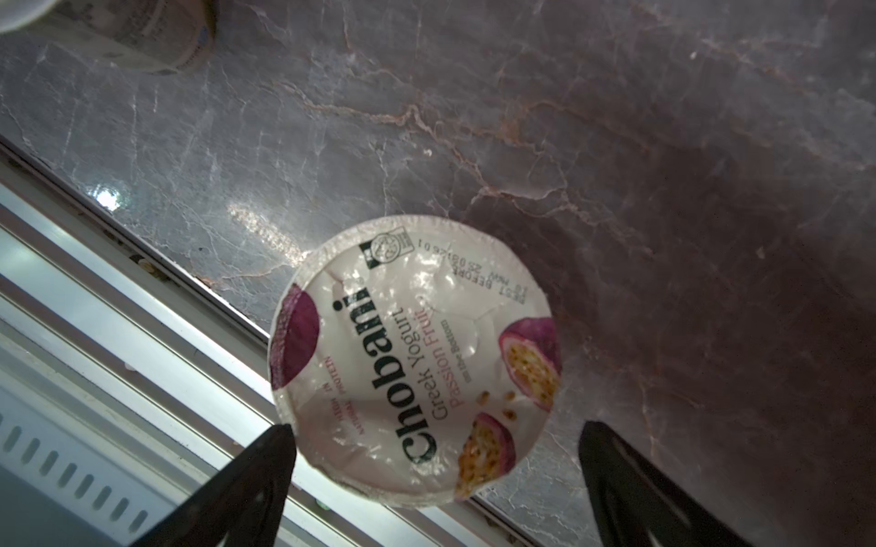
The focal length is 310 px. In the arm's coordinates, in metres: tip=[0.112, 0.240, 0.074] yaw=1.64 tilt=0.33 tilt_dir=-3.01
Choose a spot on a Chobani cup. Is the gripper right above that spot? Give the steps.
Chobani cup: pixel (412, 360)
Where the gripper would land: (434, 443)
Error right in the image ≈ -0.007 m
Error up in the image ≈ 0.026 m
Image right, in the arm's axes = (cos(yaw), sin(yaw)) = (cos(1.64), sin(1.64)) = (-0.069, 0.998)
Image up, in the arm's axes = (-sin(yaw), cos(yaw)) = (-0.998, -0.069)
Move = error right × image right + error up × image up = -0.007 × (-0.069, 0.998) + 0.026 × (-0.998, -0.069) = (-0.025, -0.009) m
New position = tip + move = (0.112, 0.240) + (-0.025, -0.009) = (0.087, 0.231) m
Distance to move = √((-0.025)² + (-0.009)²) = 0.027 m
Lined up (within 0.02 m)? 0.027 ≥ 0.02, so no
